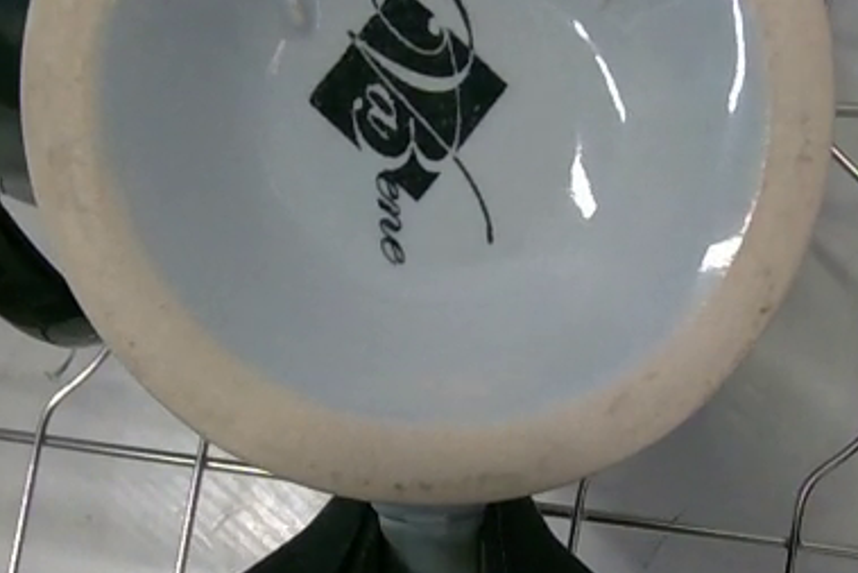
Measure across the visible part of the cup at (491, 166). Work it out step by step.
True size ≈ 7.8 cm
Endpoints: (30, 166), (825, 166)
Size in pixels = 825 - 30 = 795 px
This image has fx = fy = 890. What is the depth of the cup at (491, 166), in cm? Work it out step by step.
Depth = focal length * true size / size in pixels = 890 * 7.8 / 795 = 8.7 cm
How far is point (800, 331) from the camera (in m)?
0.208
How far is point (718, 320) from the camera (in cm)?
8.8
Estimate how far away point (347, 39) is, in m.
0.092
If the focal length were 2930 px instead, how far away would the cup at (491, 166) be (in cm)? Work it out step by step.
Depth = focal length * true size / size in pixels = 2930 * 7.8 / 795 = 28.7 cm
